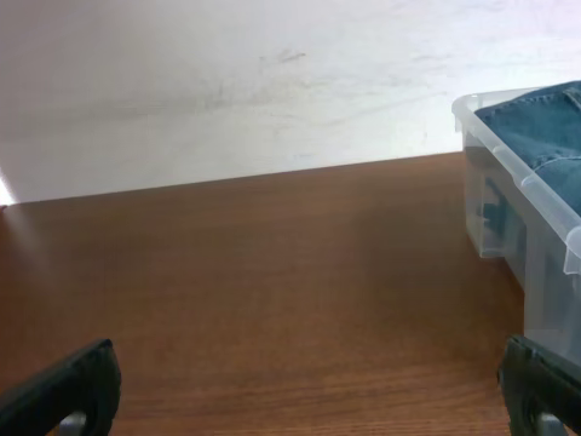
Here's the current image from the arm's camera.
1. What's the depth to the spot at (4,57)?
The spot at (4,57) sits about 58.2 centimeters away.
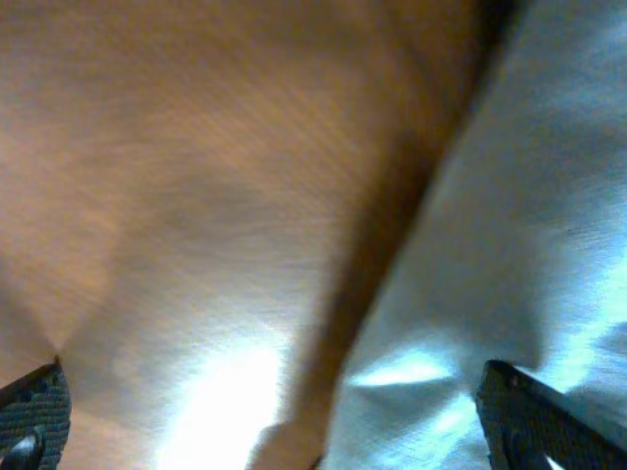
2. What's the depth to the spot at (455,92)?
The spot at (455,92) sits about 10.1 centimeters away.
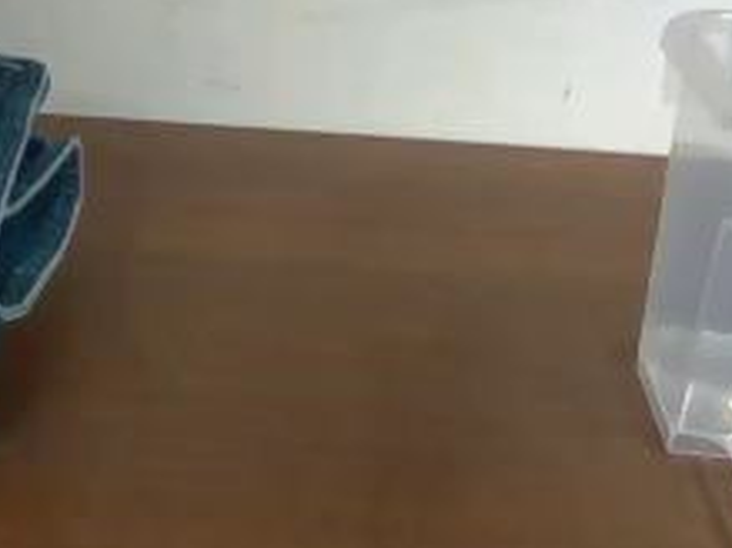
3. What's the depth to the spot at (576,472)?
The spot at (576,472) sits about 39.0 centimeters away.
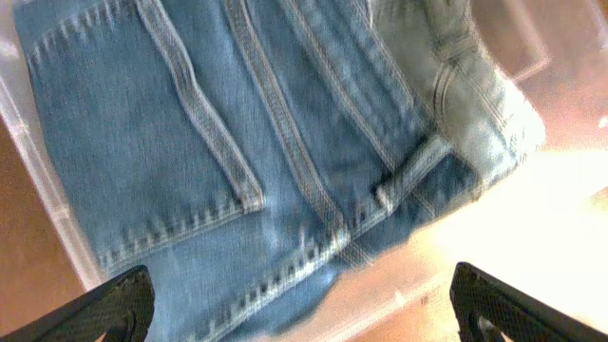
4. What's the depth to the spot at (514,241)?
The spot at (514,241) sits about 35.6 centimeters away.
